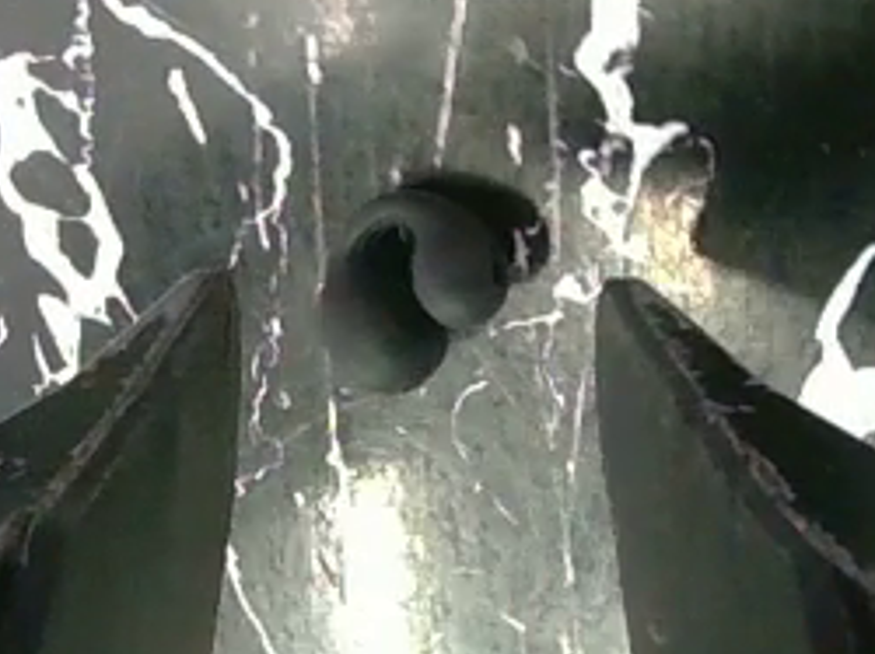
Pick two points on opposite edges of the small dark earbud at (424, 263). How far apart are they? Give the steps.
True span ≈ 2.8 cm
Endpoints: (330, 358), (478, 210)
Span in the image = √((478 − 330)² + (358 − 210)²) = 209 px
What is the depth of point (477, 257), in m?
0.167
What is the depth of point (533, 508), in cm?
18.4
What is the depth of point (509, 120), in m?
0.166
